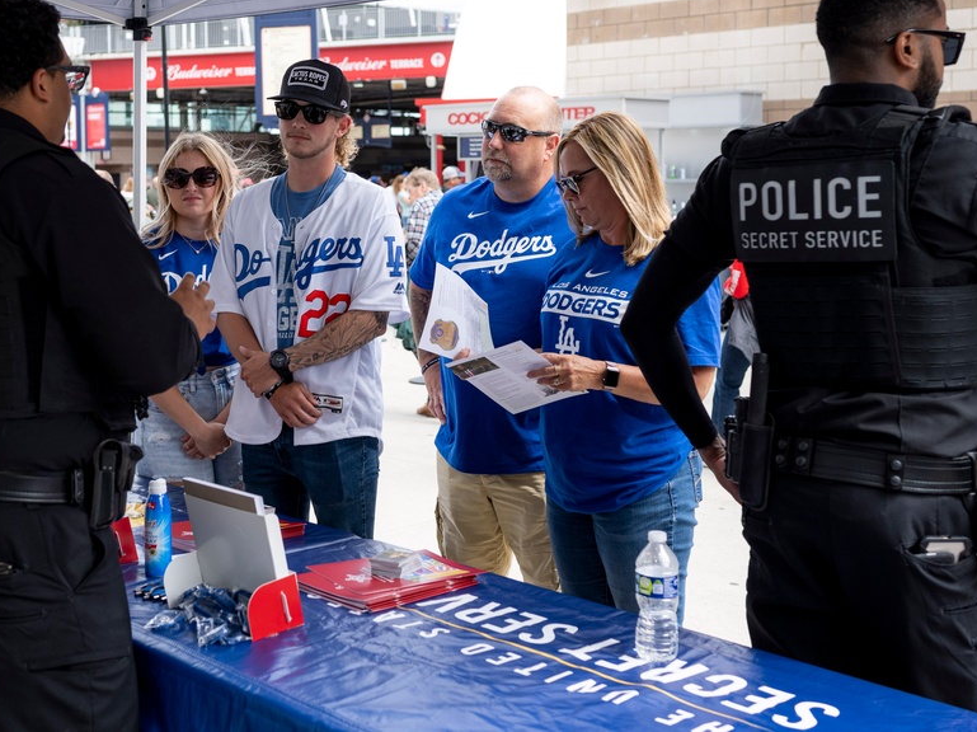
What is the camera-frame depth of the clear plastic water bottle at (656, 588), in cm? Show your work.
Edges: (656, 530), (656, 662)
Physical size parallel to the image plane ≈ 22.2 cm
Apparent size = 662 - 530 = 132 px
Focal length ≈ 1140 px
Distance from the camera = focal length × physical size / apparent size = 1140 × 22.2 / 132 = 191.7 cm
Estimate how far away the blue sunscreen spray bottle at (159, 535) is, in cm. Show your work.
Edges: (158, 478), (158, 579)
Physical size parallel to the image plane ≈ 21.5 cm
Apparent size = 579 - 478 = 101 px
Distance from the camera = focal length × physical size / apparent size = 1140 × 21.5 / 101 = 242.7 cm
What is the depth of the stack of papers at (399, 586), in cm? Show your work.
Edges: (310, 593), (462, 565)
Physical size parallel to the image plane ≈ 31.3 cm
Apparent size = √((462 - 310)² + (593 - 565)²) = 155 px
Distance from the camera = focal length × physical size / apparent size = 1140 × 31.3 / 155 = 230.2 cm
